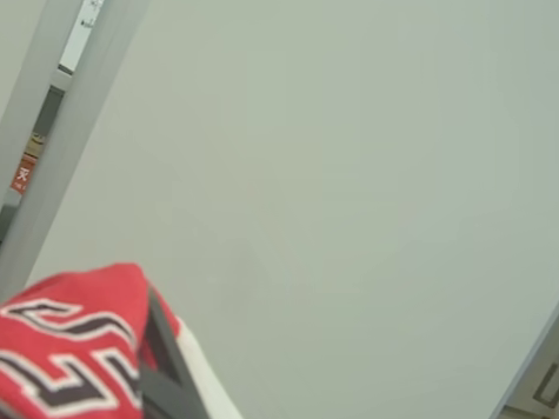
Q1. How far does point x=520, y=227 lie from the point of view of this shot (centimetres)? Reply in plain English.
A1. Somewhere near 107.0 cm.

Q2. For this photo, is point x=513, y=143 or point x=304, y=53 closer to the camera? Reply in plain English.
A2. Point x=304, y=53, it seems.

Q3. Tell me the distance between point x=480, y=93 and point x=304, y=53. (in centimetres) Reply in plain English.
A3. Somewhere around 31.5 cm.

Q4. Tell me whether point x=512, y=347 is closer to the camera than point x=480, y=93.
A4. no

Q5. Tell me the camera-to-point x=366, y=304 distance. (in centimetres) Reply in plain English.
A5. Maybe 88.9 cm.

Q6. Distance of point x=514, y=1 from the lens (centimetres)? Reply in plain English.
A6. It's about 90.1 cm away.

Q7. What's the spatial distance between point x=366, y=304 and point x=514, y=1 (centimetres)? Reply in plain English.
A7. Just about 44.7 cm.

